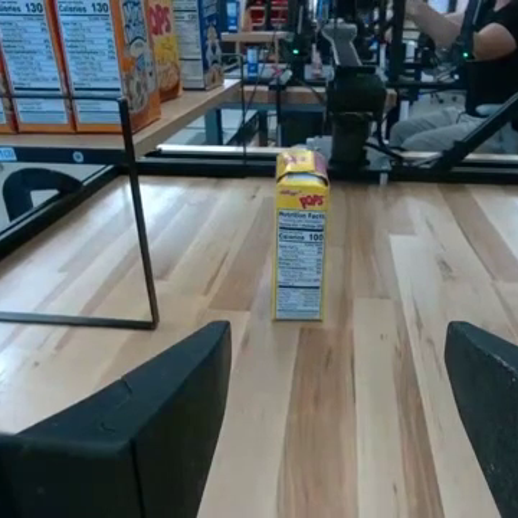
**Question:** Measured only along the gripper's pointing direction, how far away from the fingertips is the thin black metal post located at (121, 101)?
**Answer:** 8.8 inches

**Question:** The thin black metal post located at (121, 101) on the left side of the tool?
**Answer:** Yes

